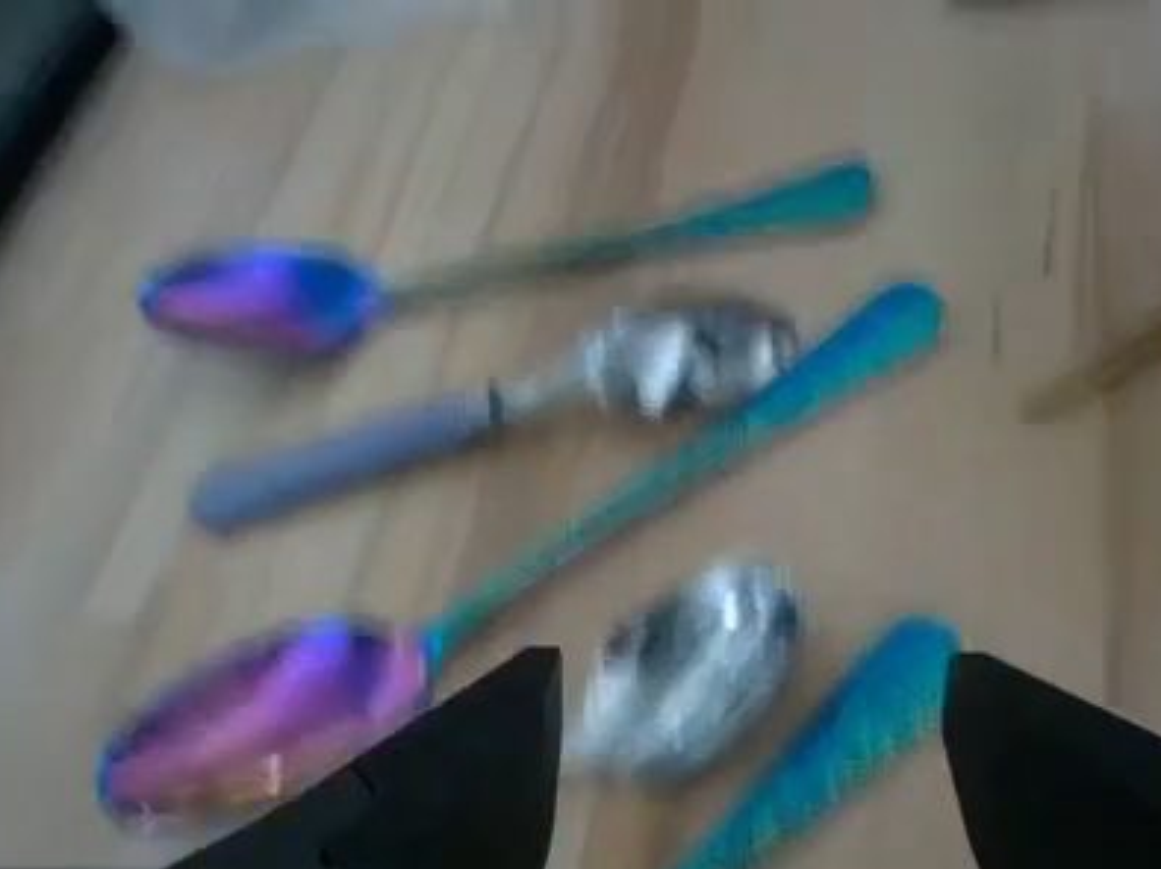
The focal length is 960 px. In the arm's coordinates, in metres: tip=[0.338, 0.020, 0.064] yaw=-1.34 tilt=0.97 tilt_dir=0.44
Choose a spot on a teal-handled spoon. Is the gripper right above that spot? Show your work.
Teal-handled spoon: pixel (287, 705)
Where the gripper would land: (865, 866)
Error right in the picture: about -0.109 m
Error up in the picture: about 0.034 m
Picture right, in the arm's axes = (cos(yaw), sin(yaw)) = (cos(-1.34), sin(-1.34)) = (0.229, -0.973)
Picture up, in the arm's axes = (-sin(yaw), cos(yaw)) = (0.973, 0.229)
Move = error right * picture right + error up * picture up = -0.109 * (0.229, -0.973) + 0.034 * (0.973, 0.229) = (0.008, 0.114) m
Goal = tip + move = (0.338, 0.020) + (0.008, 0.114) = (0.346, 0.134) m
Distance to move = sqrt(0.008^2 + 0.114^2) = 0.114 m
Lined up (within 0.02 m)? 0.114 >= 0.02, so no
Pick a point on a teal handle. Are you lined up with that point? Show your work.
Teal handle: pixel (885, 337)
Where the gripper would land: (865, 866)
Error right in the picture: about 0.018 m
Error up in the picture: about 0.113 m
Picture right, in the arm's axes = (cos(yaw), sin(yaw)) = (cos(-1.34), sin(-1.34)) = (0.229, -0.973)
Picture up, in the arm's axes = (-sin(yaw), cos(yaw)) = (0.973, 0.229)
Move = error right * picture right + error up * picture up = 0.018 * (0.229, -0.973) + 0.113 * (0.973, 0.229) = (0.114, 0.008) m
Goal = tip + move = (0.338, 0.020) + (0.114, 0.008) = (0.452, 0.028) m
Distance to move = sqrt(0.114^2 + 0.008^2) = 0.114 m
Lined up (within 0.02 m)? 0.114 >= 0.02, so no
